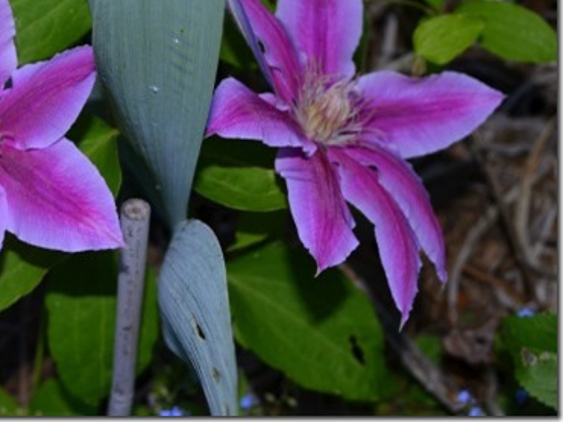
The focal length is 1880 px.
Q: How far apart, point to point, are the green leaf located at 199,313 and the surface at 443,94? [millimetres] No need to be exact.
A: 139 mm.
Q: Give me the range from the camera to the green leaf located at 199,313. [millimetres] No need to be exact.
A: 585 mm.
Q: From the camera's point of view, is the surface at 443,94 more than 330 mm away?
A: Yes.
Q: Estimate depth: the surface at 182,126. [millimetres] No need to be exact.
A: 583 mm.
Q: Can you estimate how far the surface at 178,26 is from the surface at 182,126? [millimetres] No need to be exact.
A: 43 mm.
